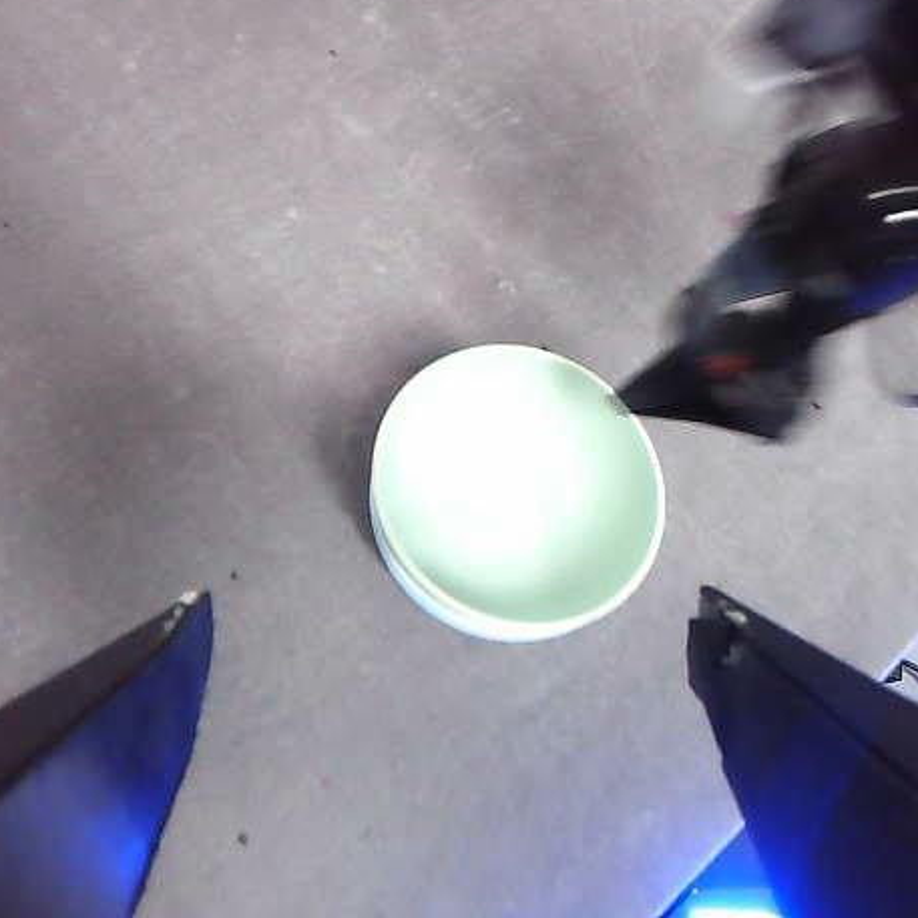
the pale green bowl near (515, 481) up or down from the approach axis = Down.
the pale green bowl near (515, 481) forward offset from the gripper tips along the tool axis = 34 centimeters.
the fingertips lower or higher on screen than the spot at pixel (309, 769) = Higher.
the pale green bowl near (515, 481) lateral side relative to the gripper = Right.
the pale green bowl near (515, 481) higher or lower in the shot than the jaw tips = Higher.
